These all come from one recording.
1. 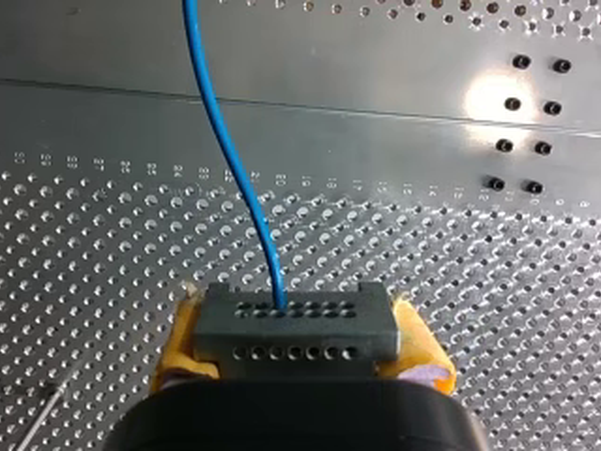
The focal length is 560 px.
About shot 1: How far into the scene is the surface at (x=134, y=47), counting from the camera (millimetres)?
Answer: approx. 409 mm
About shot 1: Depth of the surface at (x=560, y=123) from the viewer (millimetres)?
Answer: approx. 434 mm
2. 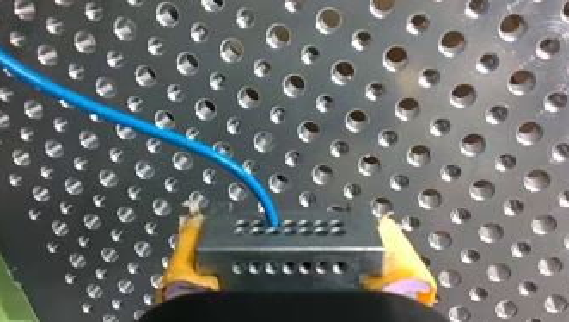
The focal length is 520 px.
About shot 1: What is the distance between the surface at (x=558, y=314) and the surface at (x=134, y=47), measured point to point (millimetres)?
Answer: approx. 399 mm
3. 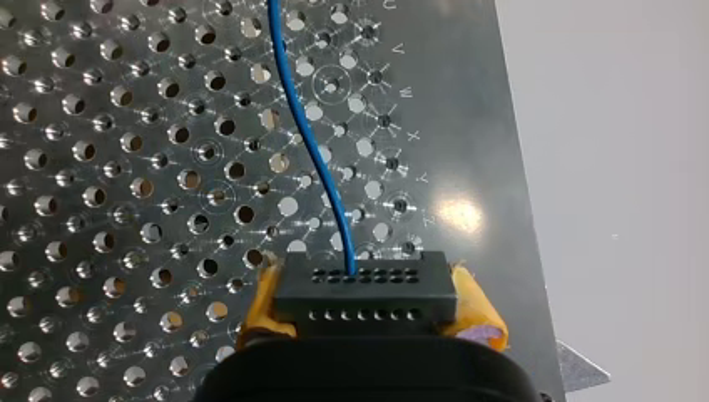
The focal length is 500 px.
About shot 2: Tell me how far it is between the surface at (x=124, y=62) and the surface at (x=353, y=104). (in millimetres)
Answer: approx. 96 mm
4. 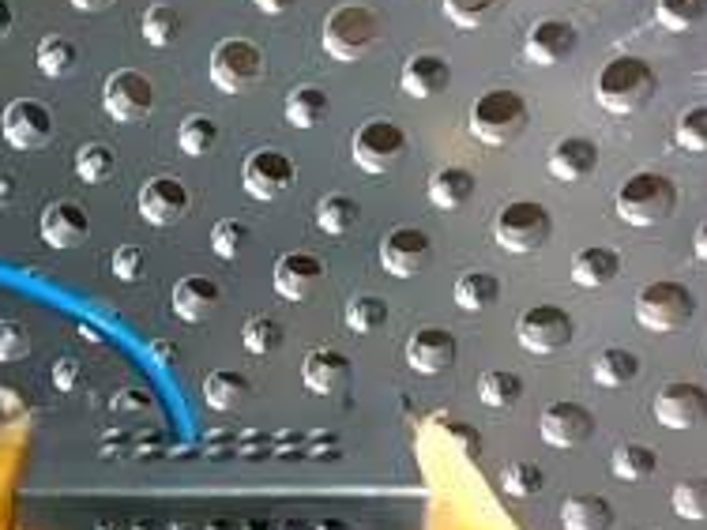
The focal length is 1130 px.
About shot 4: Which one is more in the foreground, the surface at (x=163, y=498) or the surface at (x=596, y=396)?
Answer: the surface at (x=163, y=498)
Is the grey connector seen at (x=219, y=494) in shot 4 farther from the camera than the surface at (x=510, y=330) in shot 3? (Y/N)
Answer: N
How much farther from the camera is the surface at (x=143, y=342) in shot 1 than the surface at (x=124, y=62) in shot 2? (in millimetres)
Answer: 259 mm
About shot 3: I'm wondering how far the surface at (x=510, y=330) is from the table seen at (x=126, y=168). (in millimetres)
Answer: approx. 190 mm
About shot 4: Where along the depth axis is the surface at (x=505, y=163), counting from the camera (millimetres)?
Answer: approx. 199 mm
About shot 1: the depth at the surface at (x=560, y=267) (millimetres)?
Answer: approx. 469 mm
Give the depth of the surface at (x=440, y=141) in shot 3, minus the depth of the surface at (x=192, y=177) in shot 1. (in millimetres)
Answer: -203 mm
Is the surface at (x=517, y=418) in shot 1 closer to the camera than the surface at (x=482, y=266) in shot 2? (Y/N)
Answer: N
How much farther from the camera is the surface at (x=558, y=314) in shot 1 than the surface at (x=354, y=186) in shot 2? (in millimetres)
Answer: 259 mm
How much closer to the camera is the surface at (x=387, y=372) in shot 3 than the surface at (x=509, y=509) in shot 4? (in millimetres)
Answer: 147 mm
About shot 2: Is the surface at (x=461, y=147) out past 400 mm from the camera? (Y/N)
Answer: N
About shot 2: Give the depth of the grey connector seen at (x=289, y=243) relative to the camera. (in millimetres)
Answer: approx. 111 mm
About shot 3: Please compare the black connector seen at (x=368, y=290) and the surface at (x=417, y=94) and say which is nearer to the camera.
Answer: the black connector seen at (x=368, y=290)
